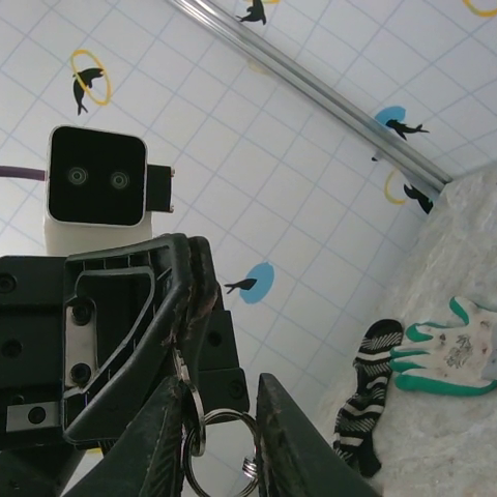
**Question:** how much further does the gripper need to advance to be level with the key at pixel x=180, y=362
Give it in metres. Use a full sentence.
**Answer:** Measured along the approach axis, the fingertips are short of the key at pixel x=180, y=362 by 0.014 metres.

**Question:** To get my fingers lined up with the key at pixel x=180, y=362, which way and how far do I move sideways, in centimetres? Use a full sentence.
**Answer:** The left/right gap between the gripper fingers and the key at pixel x=180, y=362 measures 1.0 centimetres left.

